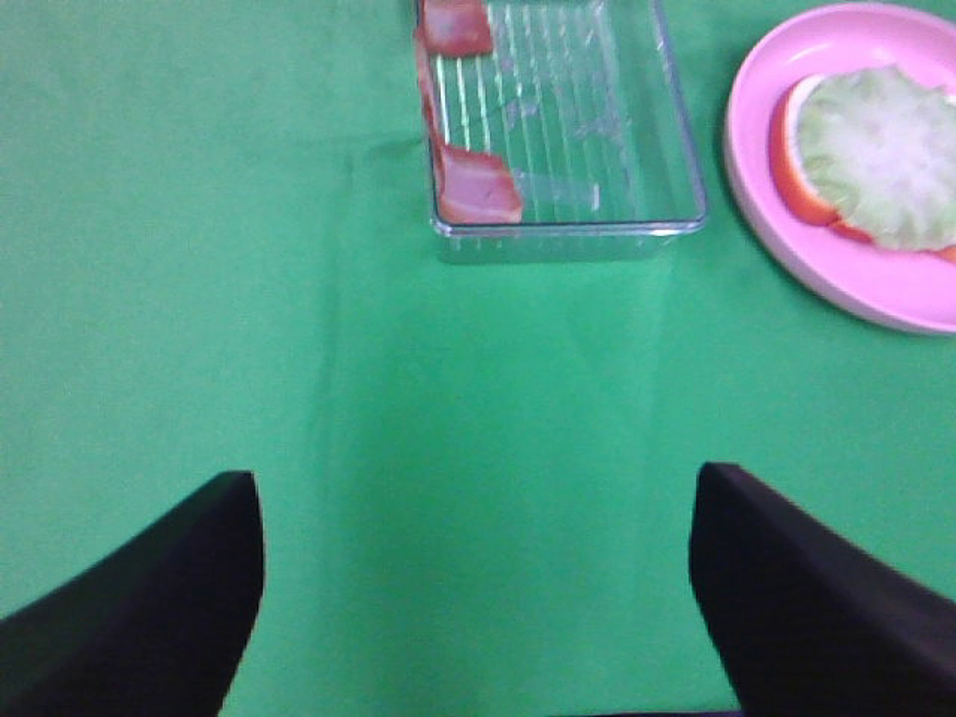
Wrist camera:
How far left/right must the TCP travel to sit in line with the plate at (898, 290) in cm?
right by 23.5
how far forward along the approach axis is the plate relative to the finger tips
Answer in cm. Number only.
28.0
